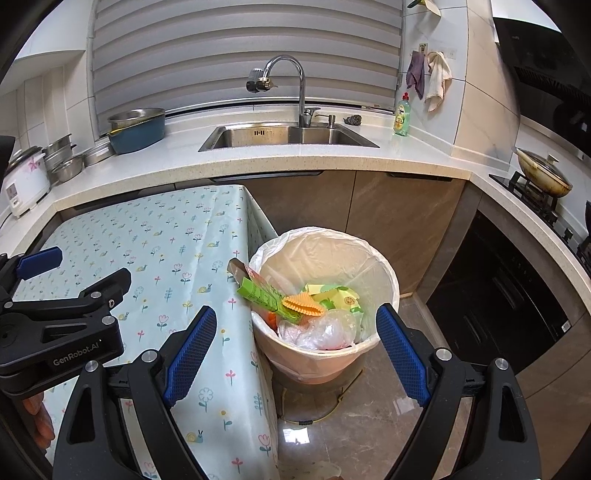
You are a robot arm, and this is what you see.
Operator: How far off is the blue pot near <139, 129> from whoever took this picture? Report lengths in centimetres.
Robot: About 64.3 centimeters.
Operator: How far off is the white liner near <384, 273> from whoever took this picture? Report lengths in centimetres.
Robot: About 37.6 centimeters.
Operator: How far off is the sink near <288, 135> from whoever took this picture? Report lengths in centimetres.
Robot: About 95.5 centimeters.
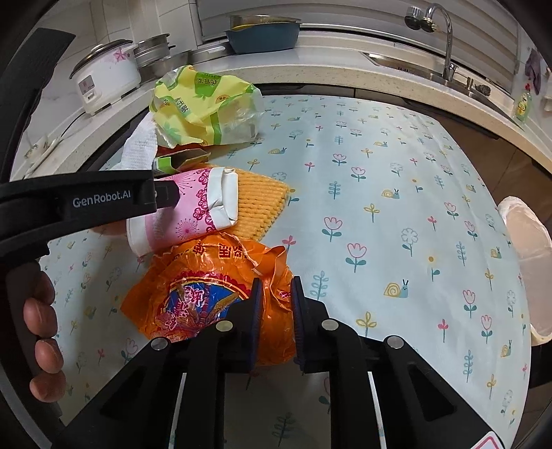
Operator: How far off is the spot at <419, 128> from whoever took this picture? Report lengths in centimetres.
Robot: About 27.5 centimeters.
Operator: How far off is the crumpled orange plastic bag near <206, 290> from whoever took this picture? Report lengths in centimetres.
Robot: About 12.3 centimeters.
Operator: How far off is the spot at <448, 202> from whoever took this picture? Report lengths in centimetres.
Robot: About 17.3 centimeters.
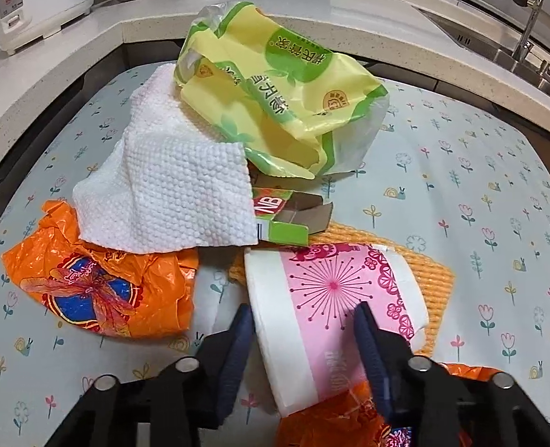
Operator: How far off is the white paper towel near <170, 182> from whoever took this picture? Report lengths in centimetres.
Robot: About 15.1 centimeters.
Operator: How far off is the spot at <321, 363> from whoever took this picture? Report lengths in centimetres.
Robot: About 10.6 centimeters.
Operator: How far off is the spot at <450, 333> from whoever took this picture? Report lengths in centimetres.
Robot: About 15.6 centimeters.
